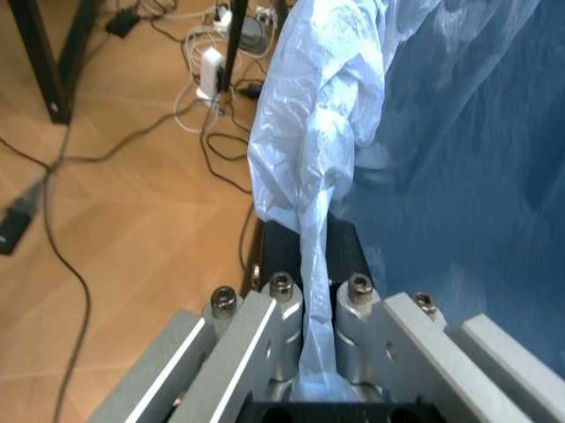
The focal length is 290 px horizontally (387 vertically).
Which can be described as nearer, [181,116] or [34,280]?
[34,280]

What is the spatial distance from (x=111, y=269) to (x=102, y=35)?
0.94 meters

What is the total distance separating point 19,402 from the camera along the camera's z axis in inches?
25.04

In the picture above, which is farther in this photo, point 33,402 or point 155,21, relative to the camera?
point 155,21

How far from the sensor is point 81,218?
869 millimetres

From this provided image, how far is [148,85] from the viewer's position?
1.22 metres

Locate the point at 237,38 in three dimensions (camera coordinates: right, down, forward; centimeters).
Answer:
(-15.7, -46.4, 100.4)

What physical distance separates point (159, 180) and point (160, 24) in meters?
0.80

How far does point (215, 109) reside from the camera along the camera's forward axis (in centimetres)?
124.0

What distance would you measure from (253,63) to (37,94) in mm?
909

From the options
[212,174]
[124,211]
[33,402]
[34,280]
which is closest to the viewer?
[33,402]

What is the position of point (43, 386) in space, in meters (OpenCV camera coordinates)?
(-0.554, 0.303, 0.657)

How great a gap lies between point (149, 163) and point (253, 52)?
774 mm

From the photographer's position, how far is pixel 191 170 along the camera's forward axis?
1054 mm

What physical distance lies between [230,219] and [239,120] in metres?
0.41

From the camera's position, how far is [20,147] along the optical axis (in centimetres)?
93.2

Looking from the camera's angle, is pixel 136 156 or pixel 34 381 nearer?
pixel 34 381

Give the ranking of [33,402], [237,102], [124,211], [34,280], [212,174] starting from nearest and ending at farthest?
[33,402] → [34,280] → [124,211] → [212,174] → [237,102]

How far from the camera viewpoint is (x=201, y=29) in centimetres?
149.7

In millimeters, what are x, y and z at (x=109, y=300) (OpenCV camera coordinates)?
(-471, 181, 776)

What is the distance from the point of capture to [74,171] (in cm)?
93.6

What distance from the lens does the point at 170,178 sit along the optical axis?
1016mm

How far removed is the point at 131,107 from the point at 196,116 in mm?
252
